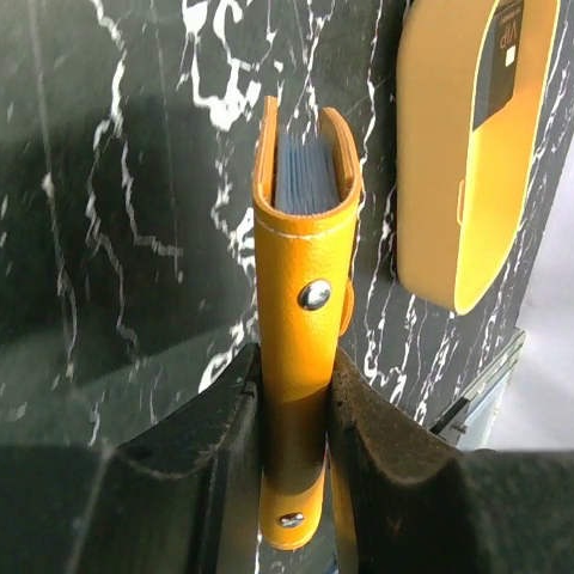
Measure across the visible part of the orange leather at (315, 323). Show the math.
Physical size ≈ 1.8 cm
Edges: (260, 323), (346, 323)
Apparent size = 346 - 260 = 86 px
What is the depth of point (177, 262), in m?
0.18
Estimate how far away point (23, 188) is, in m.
0.13
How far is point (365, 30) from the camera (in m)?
0.22
